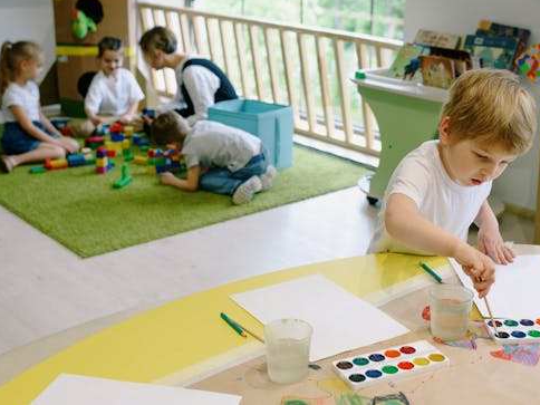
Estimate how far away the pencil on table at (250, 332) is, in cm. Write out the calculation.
Edge pixels: (233, 325), (263, 343)
True size: about 5.5 cm
Apparent size = sqrt((263 - 233)^2 + (343 - 325)^2) = 35 px
Focal length: about 780 px
Depth = focal length * true size / apparent size = 780 * 5.5 / 35 = 122.6 cm
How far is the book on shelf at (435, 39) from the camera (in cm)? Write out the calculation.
Edge pixels: (415, 36), (461, 43)
True size: about 21.9 cm
Apparent size = sqrt((461 - 415)^2 + (43 - 36)^2) = 47 px
Depth = focal length * true size / apparent size = 780 * 21.9 / 47 = 363.4 cm
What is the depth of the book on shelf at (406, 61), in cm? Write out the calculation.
Edge pixels: (415, 43), (399, 78)
True size: about 17.7 cm
Apparent size = sqrt((415 - 399)^2 + (78 - 43)^2) = 38 px
Depth = focal length * true size / apparent size = 780 * 17.7 / 38 = 363.3 cm
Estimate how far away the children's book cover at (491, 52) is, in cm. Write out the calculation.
Edge pixels: (464, 47), (518, 51)
True size: about 24.1 cm
Apparent size = sqrt((518 - 464)^2 + (51 - 47)^2) = 54 px
Depth = focal length * true size / apparent size = 780 * 24.1 / 54 = 348.1 cm
